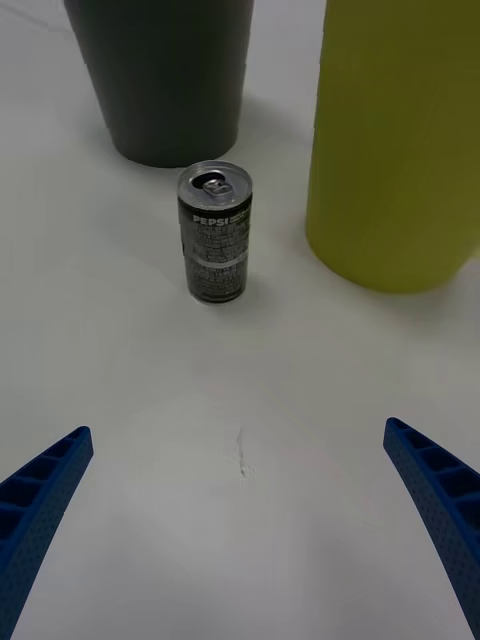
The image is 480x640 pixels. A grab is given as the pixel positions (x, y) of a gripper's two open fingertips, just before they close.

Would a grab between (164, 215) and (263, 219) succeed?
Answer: Yes

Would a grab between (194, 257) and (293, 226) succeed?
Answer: No

